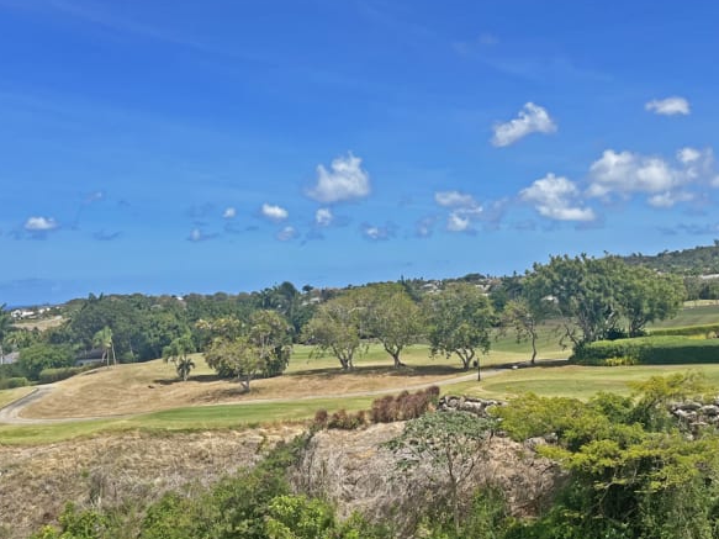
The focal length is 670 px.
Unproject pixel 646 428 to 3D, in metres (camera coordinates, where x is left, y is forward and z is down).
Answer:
(-5.49, 12.23, 3.05)

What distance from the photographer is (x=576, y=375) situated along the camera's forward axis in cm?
2751

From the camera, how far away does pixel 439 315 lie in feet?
167

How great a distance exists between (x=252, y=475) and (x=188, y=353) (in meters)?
58.1

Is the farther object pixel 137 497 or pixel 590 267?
pixel 590 267

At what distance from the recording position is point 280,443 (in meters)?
21.3

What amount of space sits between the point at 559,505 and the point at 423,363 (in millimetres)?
43551

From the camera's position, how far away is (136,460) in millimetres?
23893

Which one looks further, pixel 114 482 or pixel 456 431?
pixel 114 482

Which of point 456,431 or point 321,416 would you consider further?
point 321,416

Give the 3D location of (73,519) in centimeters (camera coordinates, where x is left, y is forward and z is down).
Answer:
(680, 1671, 604)

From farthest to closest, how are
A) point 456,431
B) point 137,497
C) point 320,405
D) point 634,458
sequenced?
1. point 320,405
2. point 137,497
3. point 456,431
4. point 634,458

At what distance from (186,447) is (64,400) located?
1238 inches

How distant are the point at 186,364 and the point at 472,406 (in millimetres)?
47472

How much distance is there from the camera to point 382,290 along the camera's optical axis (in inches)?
2183

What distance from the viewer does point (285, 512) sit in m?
12.6

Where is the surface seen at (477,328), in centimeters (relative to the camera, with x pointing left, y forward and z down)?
(-872, 4825, 438)

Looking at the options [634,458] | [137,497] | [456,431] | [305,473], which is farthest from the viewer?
[137,497]

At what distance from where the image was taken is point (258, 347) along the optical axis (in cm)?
5480

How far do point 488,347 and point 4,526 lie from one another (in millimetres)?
34234

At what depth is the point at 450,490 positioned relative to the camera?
1436 cm

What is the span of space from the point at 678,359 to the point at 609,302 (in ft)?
34.0

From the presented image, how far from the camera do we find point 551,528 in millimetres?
11643
